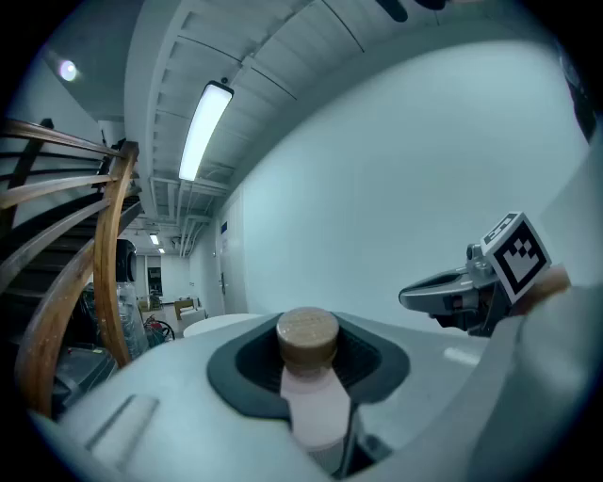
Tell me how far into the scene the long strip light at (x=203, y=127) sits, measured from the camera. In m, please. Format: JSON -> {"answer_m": 0.734}
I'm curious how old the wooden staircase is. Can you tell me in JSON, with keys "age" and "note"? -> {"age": null, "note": "The photo doesn't show how old the staircase is, so I can't tell."}
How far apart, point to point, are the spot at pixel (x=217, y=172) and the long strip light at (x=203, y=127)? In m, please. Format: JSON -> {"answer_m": 1.003}
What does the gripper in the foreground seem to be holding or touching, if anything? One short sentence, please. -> It seems to be at a round, brown-topped object with a pale lower part.
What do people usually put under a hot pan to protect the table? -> A trivet or heatproof mat
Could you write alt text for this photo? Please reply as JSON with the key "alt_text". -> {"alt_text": "Fisheye view of a white room with a wooden staircase railing on the left, ceiling lights above, and a gripper in the foreground."}
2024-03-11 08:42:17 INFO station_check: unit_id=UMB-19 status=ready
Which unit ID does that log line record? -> UMB-19
